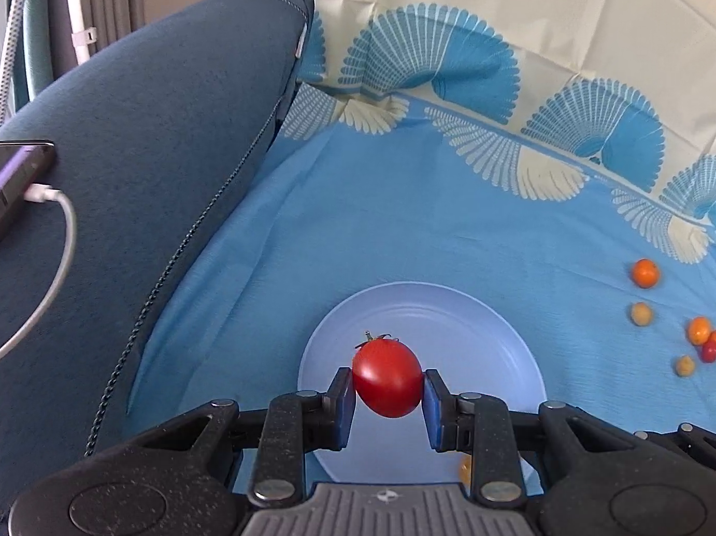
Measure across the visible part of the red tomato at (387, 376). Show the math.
True size ≈ 2.6 cm
Endpoints: (371, 409), (404, 344)
Size in pixels = √((404 − 371)² + (409 − 344)²) = 73 px
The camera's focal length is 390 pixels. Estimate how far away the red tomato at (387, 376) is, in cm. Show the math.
Distance from the camera = focal length × true size / size in pixels = 390 × 2.6 / 73 = 13.9 cm
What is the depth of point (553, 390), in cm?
32.0
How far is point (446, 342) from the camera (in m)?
0.32
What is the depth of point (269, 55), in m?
0.37
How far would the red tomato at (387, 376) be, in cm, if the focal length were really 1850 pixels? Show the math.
Distance from the camera = focal length × true size / size in pixels = 1850 × 2.6 / 73 = 65.9 cm
